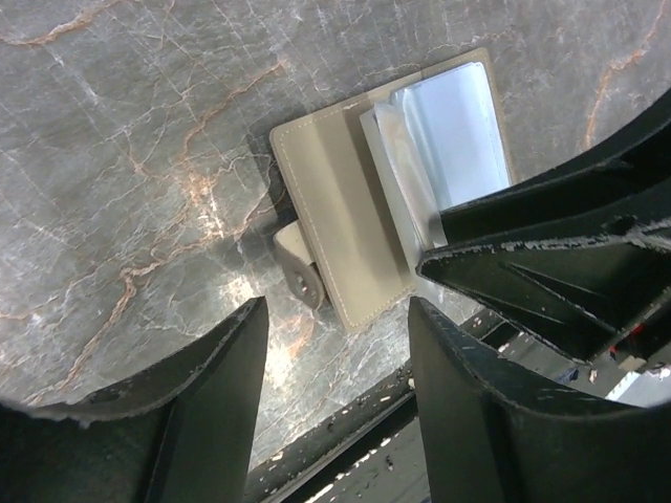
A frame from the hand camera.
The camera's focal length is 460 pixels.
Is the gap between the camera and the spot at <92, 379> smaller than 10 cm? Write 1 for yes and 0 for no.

0

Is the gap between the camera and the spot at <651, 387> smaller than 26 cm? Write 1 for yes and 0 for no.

0

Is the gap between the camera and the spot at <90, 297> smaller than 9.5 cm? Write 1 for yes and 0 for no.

0

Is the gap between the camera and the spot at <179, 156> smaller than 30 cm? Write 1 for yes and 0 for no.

1

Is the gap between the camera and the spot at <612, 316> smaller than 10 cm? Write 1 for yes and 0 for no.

0

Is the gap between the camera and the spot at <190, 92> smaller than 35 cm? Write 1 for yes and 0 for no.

1

